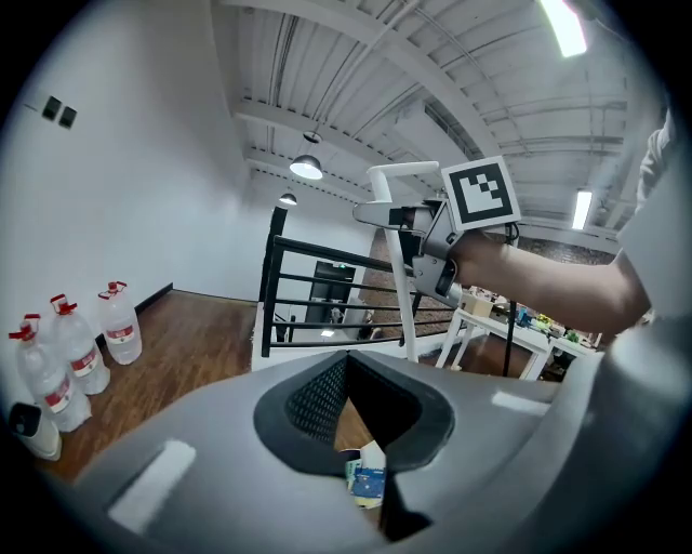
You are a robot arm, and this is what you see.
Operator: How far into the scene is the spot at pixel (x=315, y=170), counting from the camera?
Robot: roughly 2.13m
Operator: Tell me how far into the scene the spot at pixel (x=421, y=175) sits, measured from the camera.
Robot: roughly 3.13m
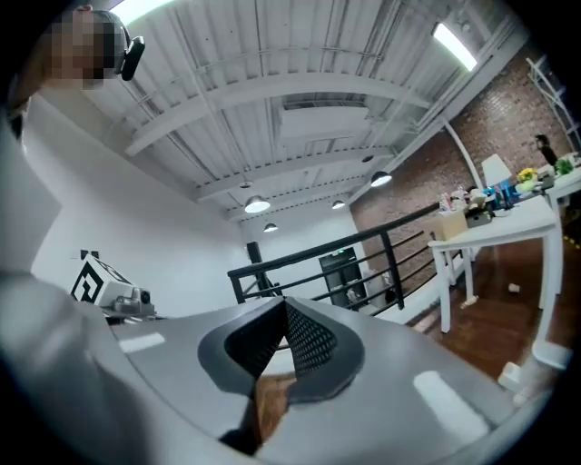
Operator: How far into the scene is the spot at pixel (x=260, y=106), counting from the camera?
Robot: roughly 1.58m
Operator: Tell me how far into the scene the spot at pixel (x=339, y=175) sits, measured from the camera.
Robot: roughly 4.63m
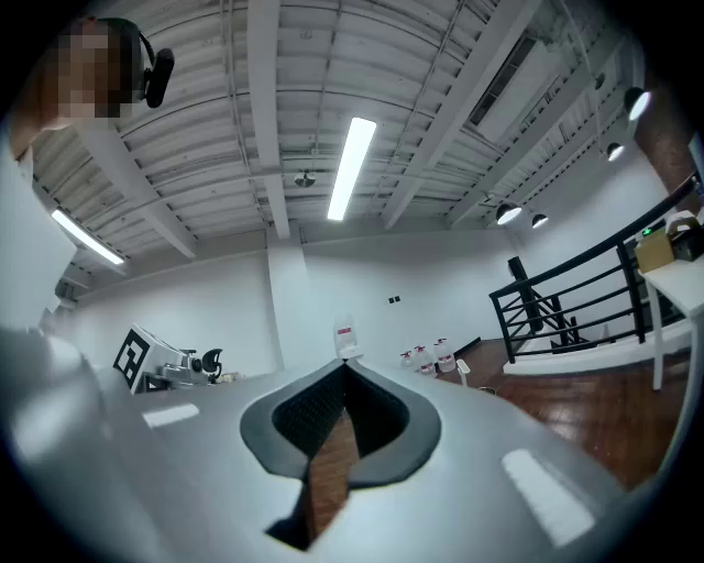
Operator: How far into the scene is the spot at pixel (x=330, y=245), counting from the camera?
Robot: roughly 2.83m
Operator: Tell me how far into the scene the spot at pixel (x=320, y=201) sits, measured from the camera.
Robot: roughly 2.41m
